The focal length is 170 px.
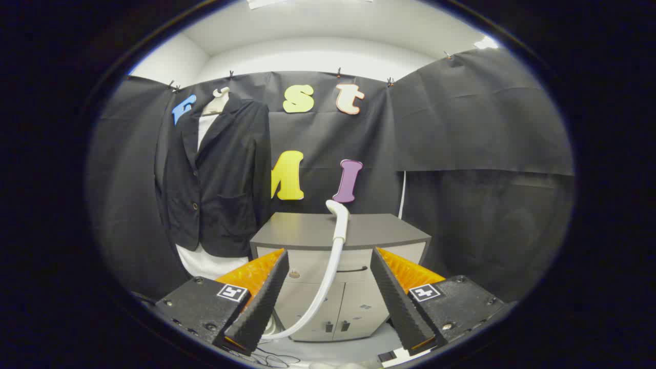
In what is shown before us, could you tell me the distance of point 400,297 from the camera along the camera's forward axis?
0.066 meters

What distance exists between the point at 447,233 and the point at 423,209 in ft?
0.748

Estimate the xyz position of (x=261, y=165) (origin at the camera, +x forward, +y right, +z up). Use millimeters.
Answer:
(518, -240, 80)

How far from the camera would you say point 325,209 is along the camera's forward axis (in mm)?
1002

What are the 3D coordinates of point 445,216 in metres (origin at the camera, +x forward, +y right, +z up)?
(0.653, 0.549, -0.167)

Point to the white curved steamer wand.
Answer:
(339, 231)

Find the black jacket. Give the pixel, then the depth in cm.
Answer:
(220,175), 44.1 cm

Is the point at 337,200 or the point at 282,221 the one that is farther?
the point at 337,200

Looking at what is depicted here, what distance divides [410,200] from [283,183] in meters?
0.761

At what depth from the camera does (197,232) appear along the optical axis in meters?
0.408

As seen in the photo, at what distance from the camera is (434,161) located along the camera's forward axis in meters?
0.665

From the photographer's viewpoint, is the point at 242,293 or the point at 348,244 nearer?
the point at 242,293

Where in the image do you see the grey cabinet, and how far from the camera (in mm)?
[389,232], 508 mm

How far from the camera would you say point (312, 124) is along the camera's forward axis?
0.933m

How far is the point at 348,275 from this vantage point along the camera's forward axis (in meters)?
0.423

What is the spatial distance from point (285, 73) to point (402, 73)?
826 mm

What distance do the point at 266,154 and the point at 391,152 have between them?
2.450ft

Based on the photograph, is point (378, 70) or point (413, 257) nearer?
point (413, 257)

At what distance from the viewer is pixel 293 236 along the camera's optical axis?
46.8cm

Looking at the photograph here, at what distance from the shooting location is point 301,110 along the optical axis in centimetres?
90.6
